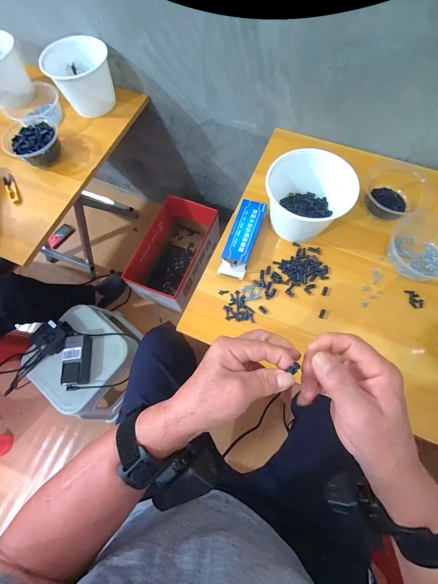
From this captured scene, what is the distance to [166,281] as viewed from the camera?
109.3 cm

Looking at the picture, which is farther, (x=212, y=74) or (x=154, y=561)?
(x=212, y=74)

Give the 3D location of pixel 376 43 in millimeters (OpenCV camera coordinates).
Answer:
(290, -460, 472)

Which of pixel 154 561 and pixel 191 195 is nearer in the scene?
pixel 154 561

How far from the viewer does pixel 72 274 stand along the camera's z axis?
3.869ft

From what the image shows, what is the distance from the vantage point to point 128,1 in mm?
568

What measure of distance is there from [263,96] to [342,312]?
21.65 inches

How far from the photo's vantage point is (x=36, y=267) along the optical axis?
108.7 centimetres

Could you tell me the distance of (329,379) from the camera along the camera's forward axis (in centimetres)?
21.6

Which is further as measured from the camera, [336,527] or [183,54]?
[183,54]

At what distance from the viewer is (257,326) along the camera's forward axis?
0.506 metres

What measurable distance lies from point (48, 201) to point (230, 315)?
22.71 inches

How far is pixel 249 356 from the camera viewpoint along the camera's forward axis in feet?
0.809

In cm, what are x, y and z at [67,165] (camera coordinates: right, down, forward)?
(-39.7, -33.2, 66.9)

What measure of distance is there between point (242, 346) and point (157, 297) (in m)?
0.786

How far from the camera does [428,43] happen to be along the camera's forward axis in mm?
445

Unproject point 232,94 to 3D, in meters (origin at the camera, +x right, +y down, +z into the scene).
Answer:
(0.035, -0.495, 0.641)

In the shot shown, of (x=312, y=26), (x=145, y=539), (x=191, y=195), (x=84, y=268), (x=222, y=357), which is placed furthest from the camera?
(x=84, y=268)

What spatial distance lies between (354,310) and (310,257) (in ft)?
0.451

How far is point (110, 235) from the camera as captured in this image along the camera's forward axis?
1.196m

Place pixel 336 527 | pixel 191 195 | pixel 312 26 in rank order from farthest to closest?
pixel 191 195
pixel 312 26
pixel 336 527

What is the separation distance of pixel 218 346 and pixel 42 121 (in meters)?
0.786

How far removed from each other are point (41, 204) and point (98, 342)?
0.402m
